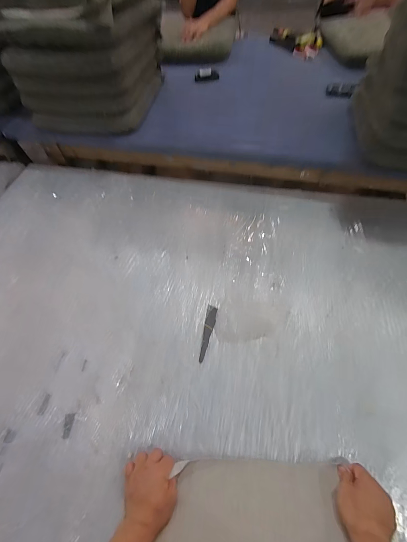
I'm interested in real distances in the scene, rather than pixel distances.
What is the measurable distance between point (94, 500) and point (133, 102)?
114.5 cm

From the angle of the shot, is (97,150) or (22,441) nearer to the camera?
(22,441)

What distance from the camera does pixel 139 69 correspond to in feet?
2.920

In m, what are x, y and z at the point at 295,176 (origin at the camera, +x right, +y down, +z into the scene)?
(0.332, -0.347, 0.970)

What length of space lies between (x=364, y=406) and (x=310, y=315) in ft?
0.750

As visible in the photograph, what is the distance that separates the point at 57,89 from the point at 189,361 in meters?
0.988

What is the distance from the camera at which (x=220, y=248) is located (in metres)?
0.854

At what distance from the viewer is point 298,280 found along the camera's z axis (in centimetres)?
78.3

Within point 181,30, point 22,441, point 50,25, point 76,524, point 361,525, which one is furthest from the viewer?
point 181,30

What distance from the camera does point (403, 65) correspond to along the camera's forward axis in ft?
2.153

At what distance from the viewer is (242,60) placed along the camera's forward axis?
1227 mm

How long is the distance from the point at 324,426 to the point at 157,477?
0.363 m

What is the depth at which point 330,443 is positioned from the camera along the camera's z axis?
581 millimetres

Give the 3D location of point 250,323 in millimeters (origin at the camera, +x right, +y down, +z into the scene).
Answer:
(124, 139, 716)

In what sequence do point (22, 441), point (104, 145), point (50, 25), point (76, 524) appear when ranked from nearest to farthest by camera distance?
point (76, 524), point (22, 441), point (50, 25), point (104, 145)

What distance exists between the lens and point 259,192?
0.971 metres

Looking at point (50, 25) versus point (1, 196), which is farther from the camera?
point (1, 196)

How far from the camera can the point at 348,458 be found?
56.9cm

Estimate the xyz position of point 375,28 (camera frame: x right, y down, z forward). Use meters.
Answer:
(0.669, -0.945, 1.035)

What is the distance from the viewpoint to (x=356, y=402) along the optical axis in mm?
616

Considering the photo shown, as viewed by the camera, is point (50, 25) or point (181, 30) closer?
point (50, 25)

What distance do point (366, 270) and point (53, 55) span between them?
3.810 feet

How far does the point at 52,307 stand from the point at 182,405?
1.496ft
